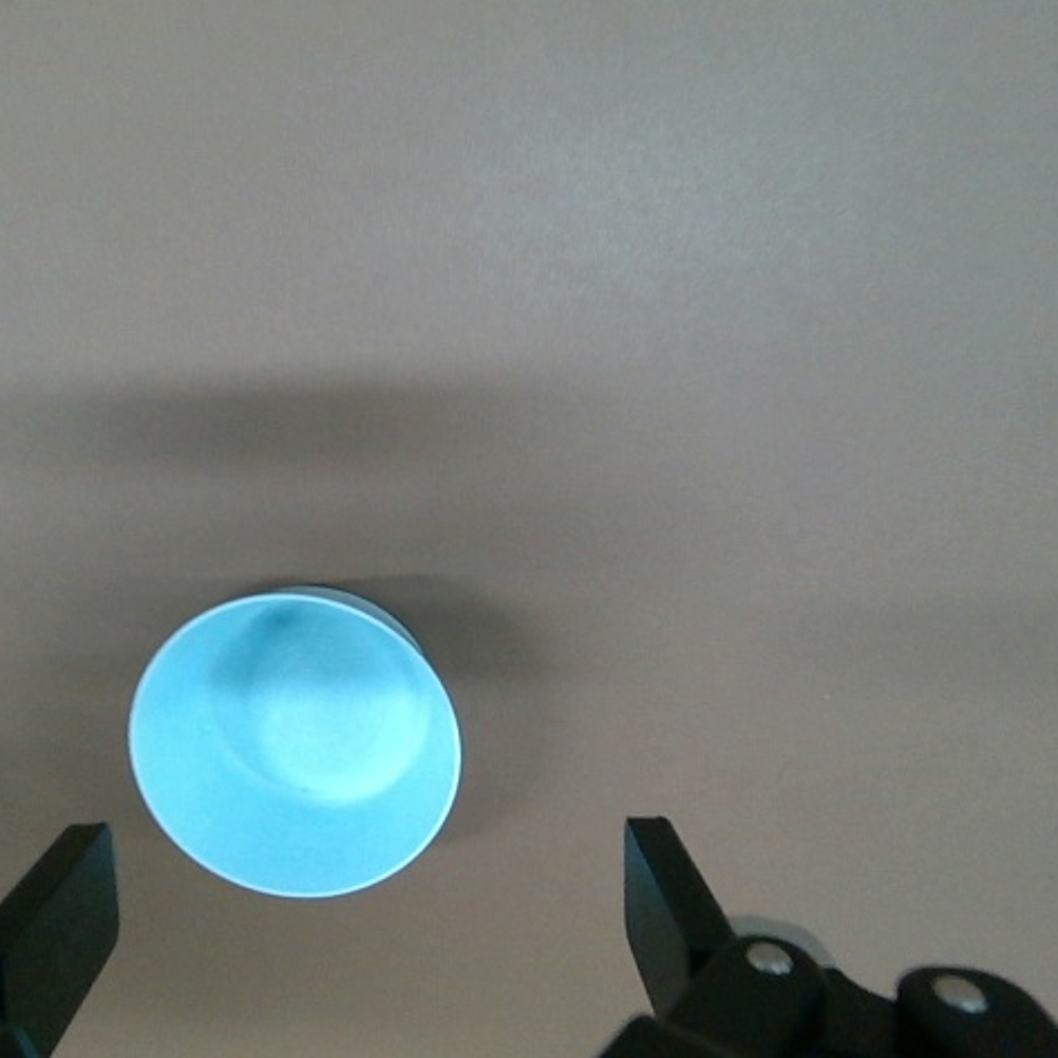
Does the blue bowl fit in 30 centimeters of space side to side?
=> Yep
Estimate the camera's range to the blue bowl. Give it in centimeters.
=> 35.5
